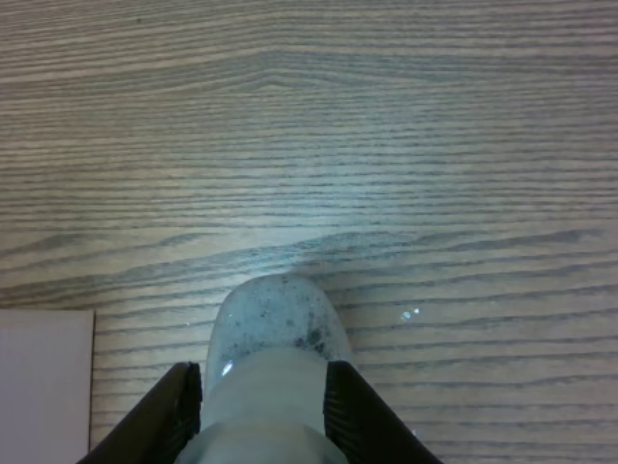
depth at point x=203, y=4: 10 inches
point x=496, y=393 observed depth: 9 inches
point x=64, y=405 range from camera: 8 inches
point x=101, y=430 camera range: 9 inches
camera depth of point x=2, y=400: 6 inches
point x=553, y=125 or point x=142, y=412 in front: Point x=142, y=412
